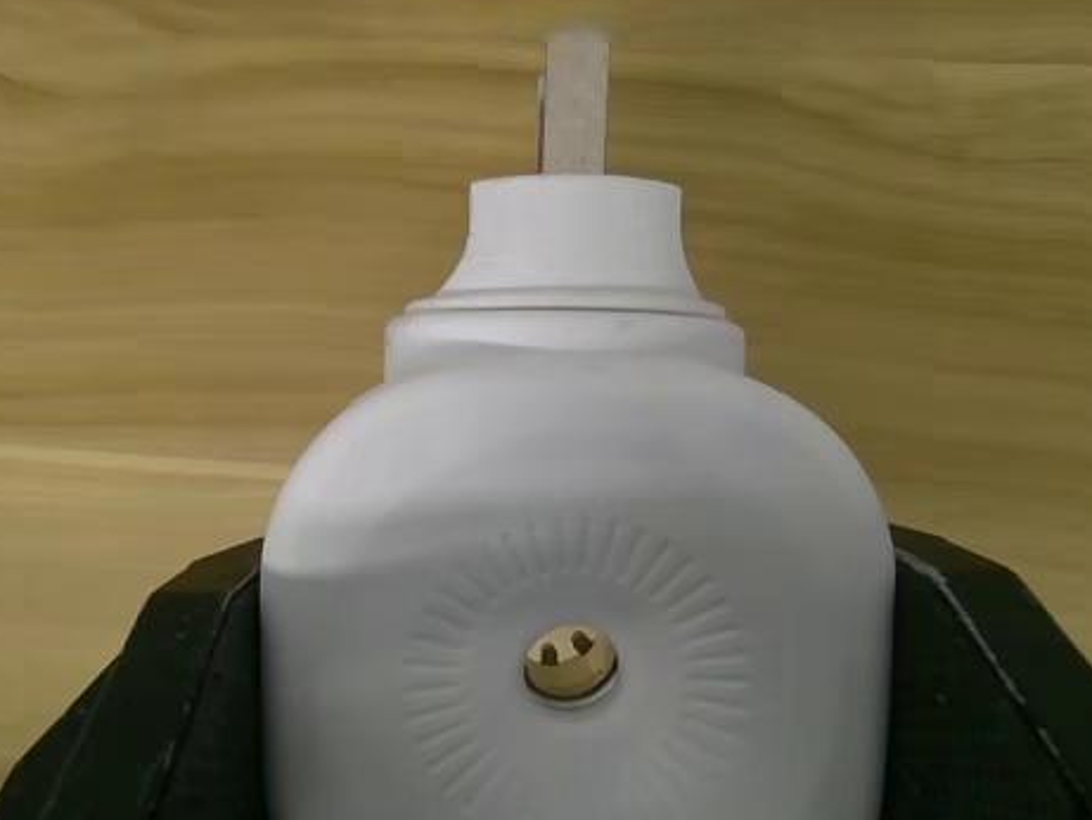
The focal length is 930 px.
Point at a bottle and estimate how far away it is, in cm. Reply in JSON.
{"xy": [581, 572], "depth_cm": 7.8}
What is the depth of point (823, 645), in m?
0.079
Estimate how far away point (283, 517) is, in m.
0.082
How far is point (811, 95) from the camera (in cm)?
16.4
